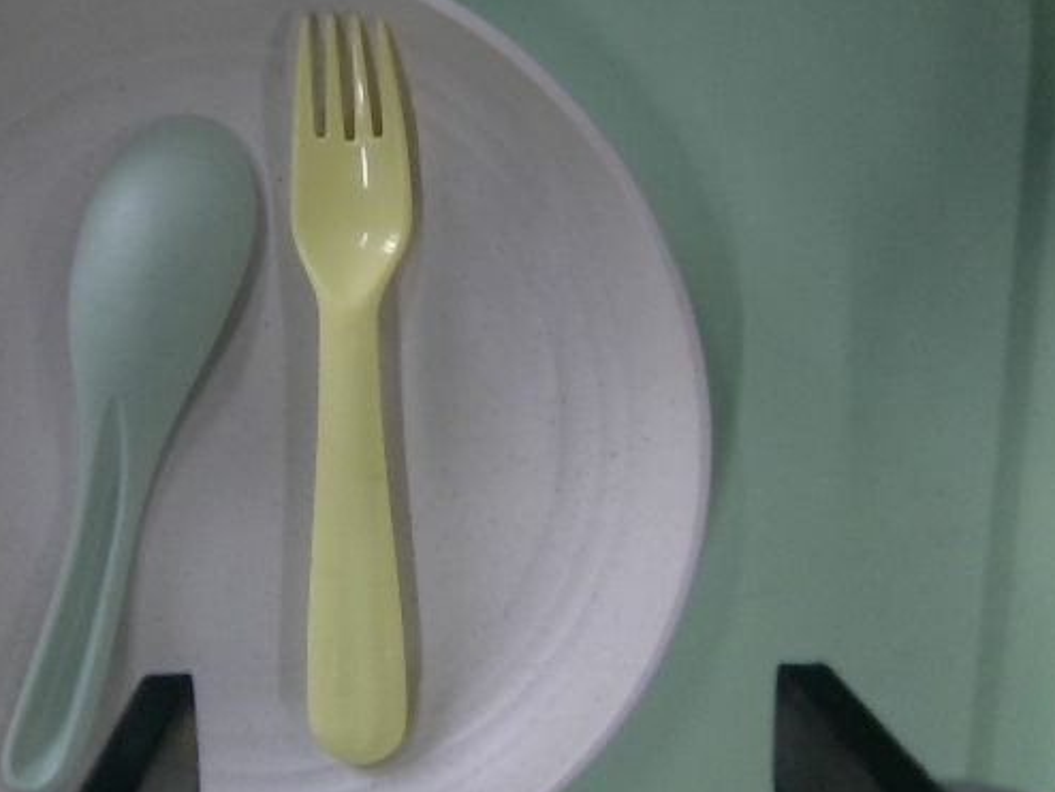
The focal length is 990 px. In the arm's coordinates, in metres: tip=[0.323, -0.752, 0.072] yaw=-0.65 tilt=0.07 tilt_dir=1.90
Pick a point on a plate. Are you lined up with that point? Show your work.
Plate: at (573, 464)
Spot straight below the gripper: (478, 575)
Gap right in the image ≈ 0.021 m
Gap up in the image ≈ 0.026 m
Image right, in the arm's axes = (cos(yaw), sin(yaw)) = (cos(-0.65), sin(-0.65)) = (0.796, -0.605)
Image up, in the arm's axes = (-sin(yaw), cos(yaw)) = (0.605, 0.796)
Move = gap right * image right + gap up * image up = 0.021 * (0.796, -0.605) + 0.026 * (0.605, 0.796) = (0.032, 0.008) m
Target = tip + move = (0.323, -0.752) + (0.032, 0.008) = (0.355, -0.744) m
Length of the move = sqrt(0.032^2 + 0.008^2) = 0.033 m
Lined up (within 0.02 m)? 0.033 >= 0.02, so no
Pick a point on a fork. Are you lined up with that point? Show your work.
Fork: at (357, 464)
Spot straight below the gripper: (478, 575)
Gap right in the image ≈ -0.025 m
Gap up in the image ≈ 0.028 m
Image right, in the arm's axes = (cos(yaw), sin(yaw)) = (cos(-0.65), sin(-0.65)) = (0.796, -0.605)
Image up, in the arm's axes = (-sin(yaw), cos(yaw)) = (0.605, 0.796)
Move = gap right * image right + gap up * image up = -0.025 * (0.796, -0.605) + 0.028 * (0.605, 0.796) = (-0.003, 0.037) m
Target = tip + move = (0.323, -0.752) + (-0.003, 0.037) = (0.320, -0.715) m
Length of the move = sqrt((-0.003)^2 + 0.037^2) = 0.037 m
Lined up (within 0.02 m)? 0.037 >= 0.02, so no
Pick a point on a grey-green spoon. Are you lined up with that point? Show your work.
Grey-green spoon: at (135, 400)
Spot straight below the gripper: (478, 575)
Gap right in the image ≈ -0.072 m
Gap up in the image ≈ 0.043 m
Image right, in the arm's axes = (cos(yaw), sin(yaw)) = (cos(-0.65), sin(-0.65)) = (0.796, -0.605)
Image up, in the arm's axes = (-sin(yaw), cos(yaw)) = (0.605, 0.796)
Move = gap right * image right + gap up * image up = -0.072 * (0.796, -0.605) + 0.043 * (0.605, 0.796) = (-0.031, 0.078) m
Target = tip + move = (0.323, -0.752) + (-0.031, 0.078) = (0.292, -0.674) m
Length of the move = sqrt((-0.031)^2 + 0.078^2) = 0.084 m
Lined up (within 0.02 m)? 0.084 >= 0.02, so no
